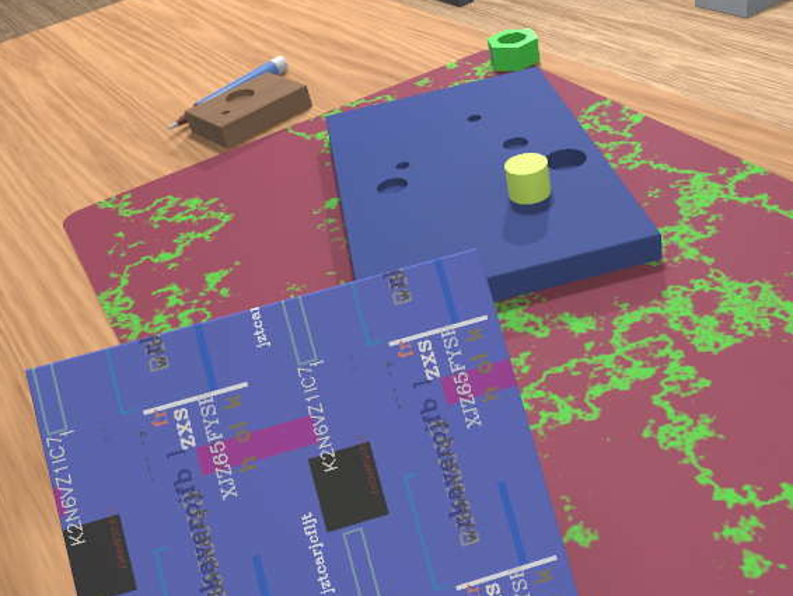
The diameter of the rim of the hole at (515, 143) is 1.4 centimetres.
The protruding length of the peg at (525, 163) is 1.7 centimetres.
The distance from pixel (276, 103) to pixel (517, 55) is 16.8 centimetres.
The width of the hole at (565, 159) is 2.3 centimetres.
